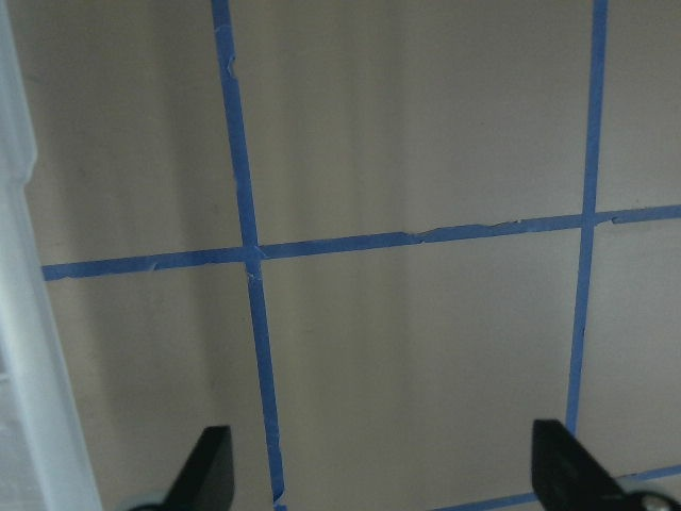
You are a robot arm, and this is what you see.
depth to point (x=353, y=364): 359 millimeters
point (x=624, y=494) depth: 111 millimeters
distance camera to point (x=483, y=230): 345 millimeters
depth reading for point (x=470, y=147): 327 millimeters
Distance (point (x=483, y=230), point (x=46, y=201)): 281 millimeters
point (x=565, y=267) ↔ point (x=624, y=494) distance: 275 millimeters
deeper object, point (x=46, y=201) vs point (x=565, y=267): point (x=565, y=267)
